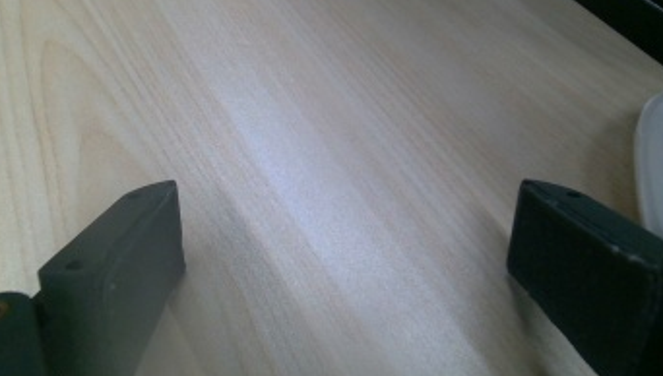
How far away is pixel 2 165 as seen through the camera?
0.370 ft

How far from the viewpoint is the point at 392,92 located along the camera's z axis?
12.9cm

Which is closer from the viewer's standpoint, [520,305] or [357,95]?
[520,305]

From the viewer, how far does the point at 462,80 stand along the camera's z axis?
5.19 inches

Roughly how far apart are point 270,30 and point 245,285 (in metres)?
0.087

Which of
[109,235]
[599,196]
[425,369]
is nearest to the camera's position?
[109,235]

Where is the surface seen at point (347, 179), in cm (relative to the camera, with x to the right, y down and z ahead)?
(0.4, -0.2, 11.5)

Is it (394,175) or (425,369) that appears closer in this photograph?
(425,369)

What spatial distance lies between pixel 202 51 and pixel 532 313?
0.121 m

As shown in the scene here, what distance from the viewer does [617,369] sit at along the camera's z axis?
0.067 m

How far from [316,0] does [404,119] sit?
0.190ft

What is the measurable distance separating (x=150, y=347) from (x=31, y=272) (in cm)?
3.7

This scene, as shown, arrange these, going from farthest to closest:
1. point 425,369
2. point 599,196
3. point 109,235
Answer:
point 599,196
point 425,369
point 109,235

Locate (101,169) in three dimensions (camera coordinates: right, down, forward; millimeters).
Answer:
(-64, -5, 113)

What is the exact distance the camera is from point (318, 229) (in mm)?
107

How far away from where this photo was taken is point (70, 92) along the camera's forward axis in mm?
126

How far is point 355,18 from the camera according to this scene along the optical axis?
144mm

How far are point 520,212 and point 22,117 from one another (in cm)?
13.8

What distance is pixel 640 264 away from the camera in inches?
2.46

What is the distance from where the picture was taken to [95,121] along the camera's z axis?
0.396 ft

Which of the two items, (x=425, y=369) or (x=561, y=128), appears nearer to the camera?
(x=425, y=369)

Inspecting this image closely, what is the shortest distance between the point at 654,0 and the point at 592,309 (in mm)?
114

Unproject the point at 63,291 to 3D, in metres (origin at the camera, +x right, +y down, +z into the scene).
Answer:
(-0.036, 0.014, 0.055)
